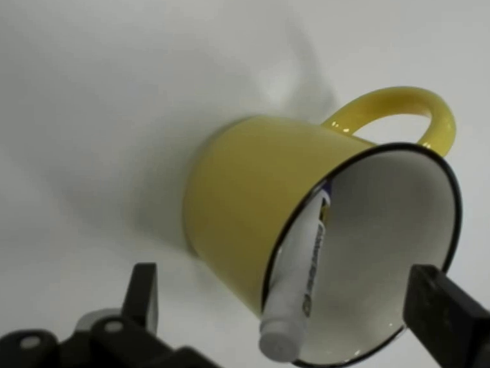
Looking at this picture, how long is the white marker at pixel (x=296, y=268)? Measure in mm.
Around 55 mm.
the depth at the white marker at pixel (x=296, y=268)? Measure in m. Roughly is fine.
Around 0.16 m.
